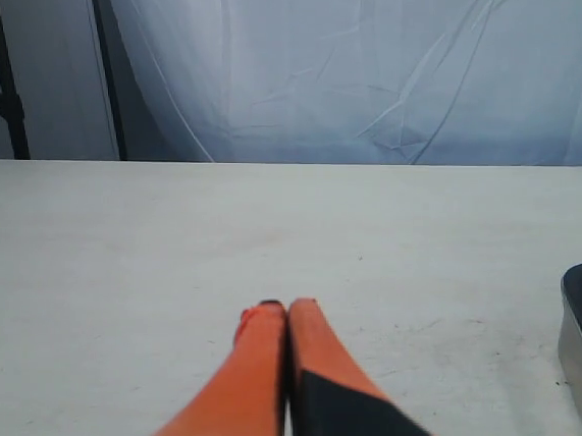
* **camera-nearest of the surface at x=362, y=315 and the surface at x=72, y=193:** the surface at x=362, y=315
* **more distant of the surface at x=544, y=374 / the surface at x=145, y=121:** the surface at x=145, y=121
* **measured depth of the surface at x=127, y=328:** 40 centimetres
* **lens-to-surface at x=53, y=4 distance:** 93 centimetres
